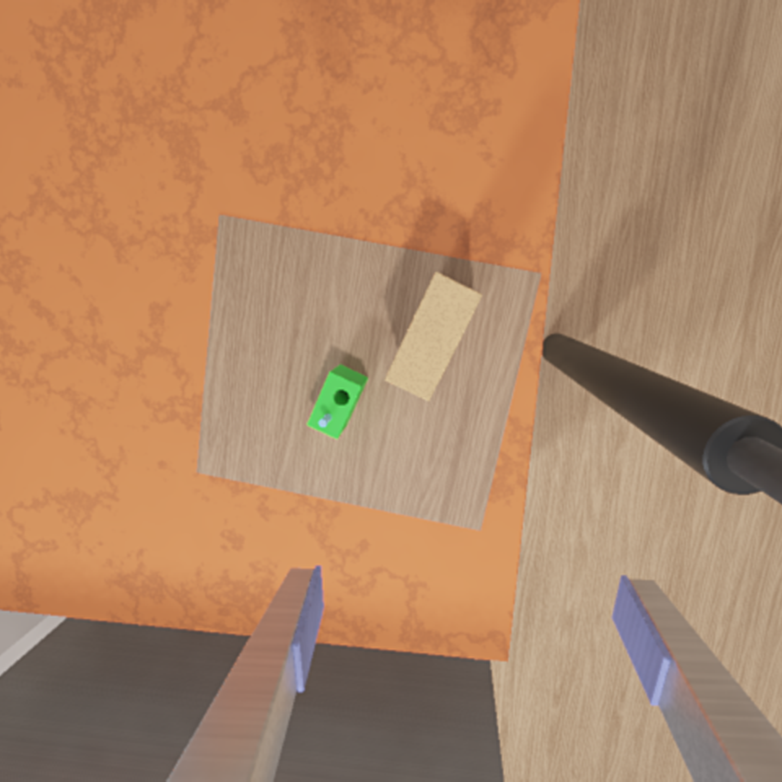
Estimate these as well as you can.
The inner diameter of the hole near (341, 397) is 1.8 cm.
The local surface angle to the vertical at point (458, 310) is 90°.
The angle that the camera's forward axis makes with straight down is 14°.
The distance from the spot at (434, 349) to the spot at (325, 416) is 15.9 cm.
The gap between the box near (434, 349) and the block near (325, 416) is 4.3 cm.
